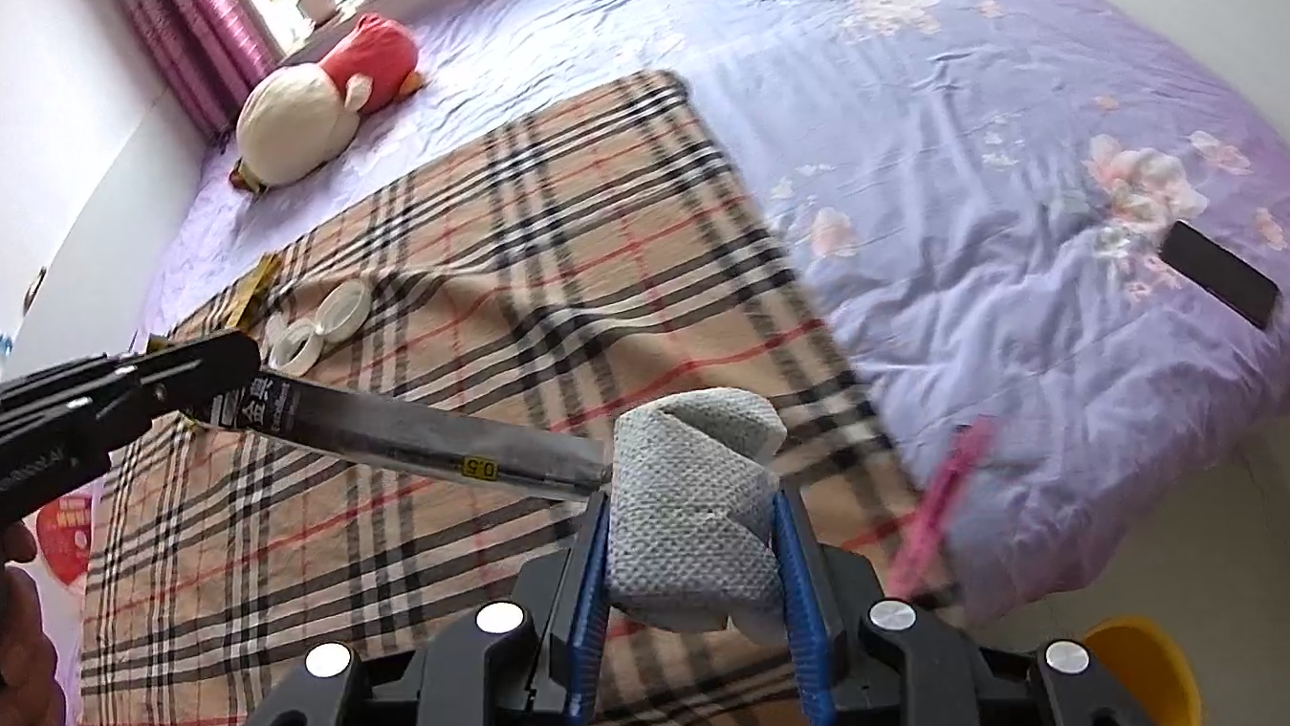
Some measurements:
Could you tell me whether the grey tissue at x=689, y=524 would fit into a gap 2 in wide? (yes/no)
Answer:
yes
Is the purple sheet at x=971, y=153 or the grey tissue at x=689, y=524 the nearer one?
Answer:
the grey tissue
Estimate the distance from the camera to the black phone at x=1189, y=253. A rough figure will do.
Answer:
roughly 19 in
